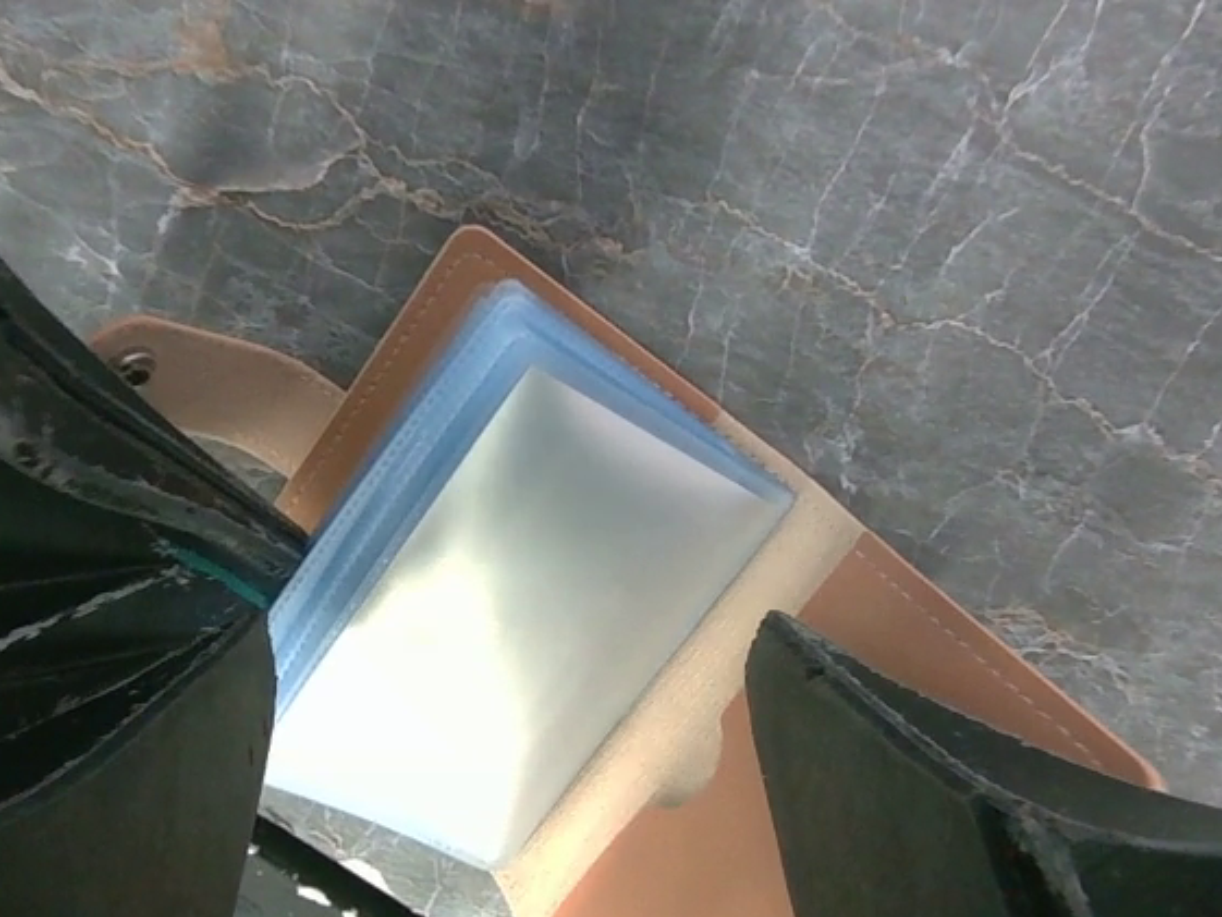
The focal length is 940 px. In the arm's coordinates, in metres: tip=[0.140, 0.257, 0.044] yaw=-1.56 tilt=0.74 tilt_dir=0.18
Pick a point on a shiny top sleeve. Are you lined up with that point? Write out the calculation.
Shiny top sleeve: pixel (517, 589)
Going straight down, the gripper lands at: (520, 613)
Gap right in the picture ~ 0.000 m
Gap up in the picture ~ 0.004 m
Picture right, in the arm's axes = (cos(yaw), sin(yaw)) = (cos(-1.56), sin(-1.56)) = (0.011, -1.000)
Picture up, in the arm's axes = (-sin(yaw), cos(yaw)) = (1.000, 0.011)
Move = gap right * picture right + gap up * picture up = 0.000 * (0.011, -1.000) + 0.004 * (1.000, 0.011) = (0.004, 0.000) m
Target = tip + move = (0.140, 0.257) + (0.004, 0.000) = (0.144, 0.257) m
Distance to move = sqrt(0.004**2 + 0.000**2) = 0.004 m
Lined up (within 0.02 m)? 0.004 < 0.02, so yes
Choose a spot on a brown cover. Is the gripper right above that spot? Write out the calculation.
Brown cover: pixel (669, 915)
Going straight down, the gripper lands at: (520, 613)
Gap right in the picture ~ 0.027 m
Gap up in the picture ~ -0.057 m
Picture right, in the arm's axes = (cos(yaw), sin(yaw)) = (cos(-1.56), sin(-1.56)) = (0.011, -1.000)
Picture up, in the arm's axes = (-sin(yaw), cos(yaw)) = (1.000, 0.011)
Move = gap right * picture right + gap up * picture up = 0.027 * (0.011, -1.000) + (-0.057) * (1.000, 0.011) = (-0.057, -0.028) m
Target = tip + move = (0.140, 0.257) + (-0.057, -0.028) = (0.083, 0.229) m
Distance to move = sqrt((-0.057)**2 + (-0.028)**2) = 0.064 m
Lined up (within 0.02 m)? 0.064 >= 0.02, so no
